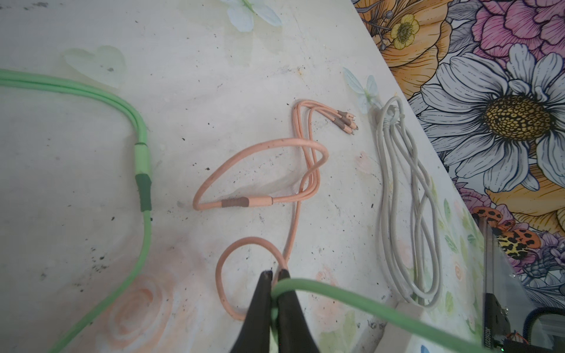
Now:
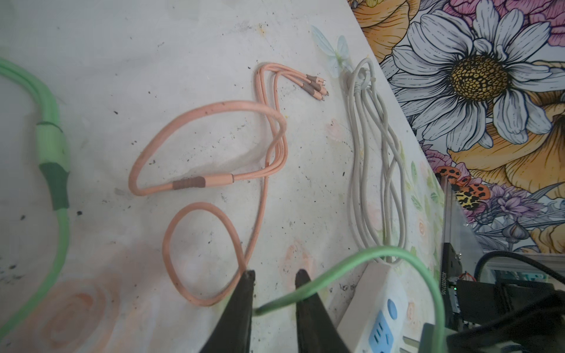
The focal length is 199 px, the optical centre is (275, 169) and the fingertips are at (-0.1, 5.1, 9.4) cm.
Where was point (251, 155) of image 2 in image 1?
[286, 180]
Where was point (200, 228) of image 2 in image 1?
[241, 244]
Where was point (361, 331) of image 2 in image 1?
out of view
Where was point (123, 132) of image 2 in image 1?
[187, 155]
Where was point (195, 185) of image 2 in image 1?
[240, 204]
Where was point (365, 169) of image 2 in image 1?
[395, 203]
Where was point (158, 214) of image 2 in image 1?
[207, 227]
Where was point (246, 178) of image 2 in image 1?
[282, 201]
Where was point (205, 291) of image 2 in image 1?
[241, 305]
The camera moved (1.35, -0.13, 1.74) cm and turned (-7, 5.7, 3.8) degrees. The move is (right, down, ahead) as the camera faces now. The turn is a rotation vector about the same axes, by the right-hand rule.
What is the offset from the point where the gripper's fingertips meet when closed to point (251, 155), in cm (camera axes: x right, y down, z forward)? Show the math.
Match in image 1: (286, 180)
Lens distortion: small
Without the rotation = (286, 180) rotated by (7, -5.7, -3.8) degrees = (266, 156)
Shift in x = 266 − 251 = 15 px
Pixels from centre = 266 − 275 = -9 px
Depth = (focal length × move right − pixels from centre × move ahead) / shift = (199 × 1.35 − (-9) × 1.74) / 15 = (268.65 − (-15.66)) / 15 = 284.31 / 15 = 19.0 cm
Right of the camera = (x − centre x) × depth / focal length = (251 − 275) × 19.0 / 199 = -2.3 cm
Down from the camera = (y − centre y) × depth / focal length = (155 − 169) × 19.0 / 199 = -1.3 cm
Offset = (right, down, depth) − fingertips = (-2.3, -1.3, 19.0) − (-0.1, 5.1, 9.4) = (-2.2, -6.4, 9.6) cm
Between the fingers? no
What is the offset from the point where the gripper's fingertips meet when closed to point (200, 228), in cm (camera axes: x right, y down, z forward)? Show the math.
Match in image 1: (241, 244)
Lens distortion: small
Without the rotation = (241, 244) rotated by (7, -5.7, -3.8) degrees = (226, 221)
Shift in x = 226 − 200 = 26 px
Pixels from centre = 226 − 275 = -49 px
Depth = (focal length × move right − pixels from centre × move ahead) / shift = (199 × 1.35 − (-49) × 1.74) / 26 = (268.65 − (-85.26)) / 26 = 353.91 / 26 = 13.6 cm
Right of the camera ≈ -5.1 cm
Down from the camera ≈ 3.8 cm
Offset = (right, down, depth) − fingertips = (-5.1, 3.8, 13.6) − (-0.1, 5.1, 9.4) = (-5.0, -1.3, 4.2) cm
Between the fingers? no
